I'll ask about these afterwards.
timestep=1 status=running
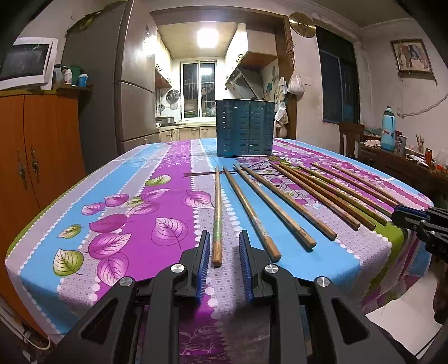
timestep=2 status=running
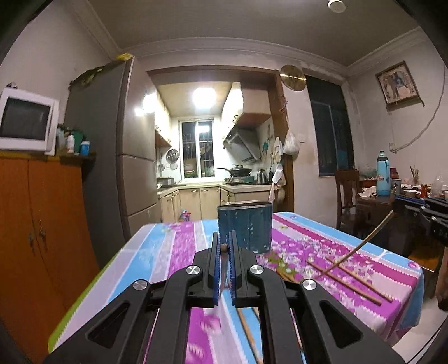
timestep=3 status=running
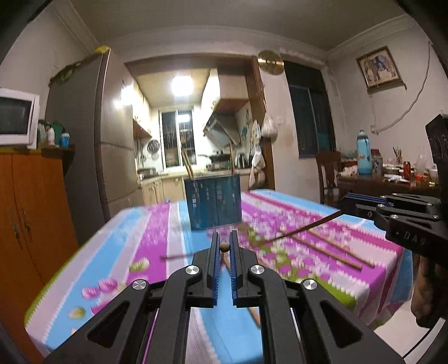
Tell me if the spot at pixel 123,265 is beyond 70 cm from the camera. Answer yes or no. No
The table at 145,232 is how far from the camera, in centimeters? 45.0 cm
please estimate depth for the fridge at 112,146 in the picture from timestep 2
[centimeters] 81.5 cm
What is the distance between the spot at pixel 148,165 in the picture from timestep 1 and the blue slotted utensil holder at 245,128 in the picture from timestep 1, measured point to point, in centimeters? 23.9 cm
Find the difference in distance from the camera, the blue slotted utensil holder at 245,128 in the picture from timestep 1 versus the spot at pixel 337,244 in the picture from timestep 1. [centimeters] 26.5 cm
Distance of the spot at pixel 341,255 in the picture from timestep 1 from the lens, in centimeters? 10.6 cm
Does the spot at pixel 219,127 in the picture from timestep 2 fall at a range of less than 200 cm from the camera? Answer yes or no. No
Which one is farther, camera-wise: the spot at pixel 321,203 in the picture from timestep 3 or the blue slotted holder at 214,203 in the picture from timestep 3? The spot at pixel 321,203 in the picture from timestep 3
